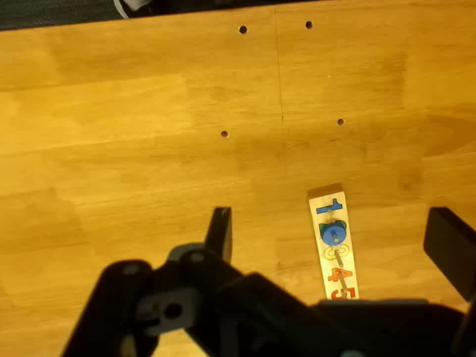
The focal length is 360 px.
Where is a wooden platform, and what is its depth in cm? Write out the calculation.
Location: (329, 264)
Endpoints: (317, 248), (351, 242)
Size in pixels = √((351 − 317)² + (248 − 242)²) = 35 px
Real size ≈ 5.5 cm
Depth = focal length × real size / size in pixels = 360 × 5.5 / 35 = 56.6 cm
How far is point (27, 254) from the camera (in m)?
0.549
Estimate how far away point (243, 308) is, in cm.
8.5
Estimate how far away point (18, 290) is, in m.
0.574
